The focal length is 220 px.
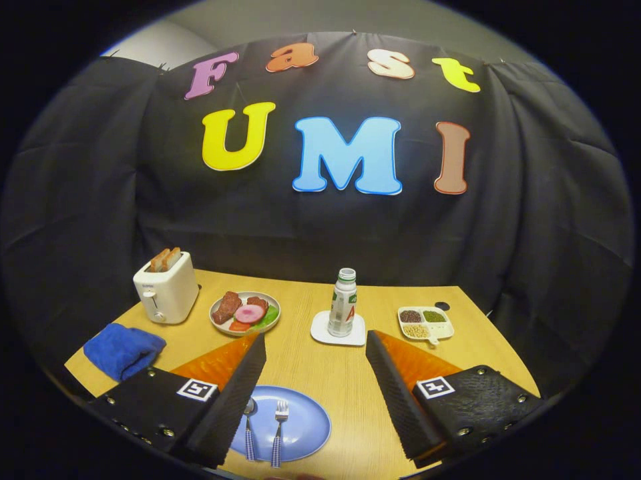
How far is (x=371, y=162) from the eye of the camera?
599 millimetres

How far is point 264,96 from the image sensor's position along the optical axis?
56.3cm

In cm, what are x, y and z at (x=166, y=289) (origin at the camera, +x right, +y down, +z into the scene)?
(-35.0, 12.5, 39.7)

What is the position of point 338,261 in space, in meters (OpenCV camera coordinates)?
(0.057, 0.080, 0.706)

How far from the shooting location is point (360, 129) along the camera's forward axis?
57.2 cm

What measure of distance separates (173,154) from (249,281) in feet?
2.055

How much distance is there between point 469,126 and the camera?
531mm

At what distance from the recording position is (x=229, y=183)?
65.6 centimetres

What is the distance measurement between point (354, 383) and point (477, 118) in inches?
38.82

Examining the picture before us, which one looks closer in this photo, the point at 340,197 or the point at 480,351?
the point at 480,351

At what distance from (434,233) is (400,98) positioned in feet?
1.741

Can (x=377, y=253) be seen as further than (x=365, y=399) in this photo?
Yes

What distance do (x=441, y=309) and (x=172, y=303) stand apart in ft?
2.332

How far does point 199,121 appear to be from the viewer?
0.594 m

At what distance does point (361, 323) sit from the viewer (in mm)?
503

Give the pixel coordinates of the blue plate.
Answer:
(306, 427)

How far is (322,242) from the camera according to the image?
2.263 ft

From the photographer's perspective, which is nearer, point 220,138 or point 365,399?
point 365,399
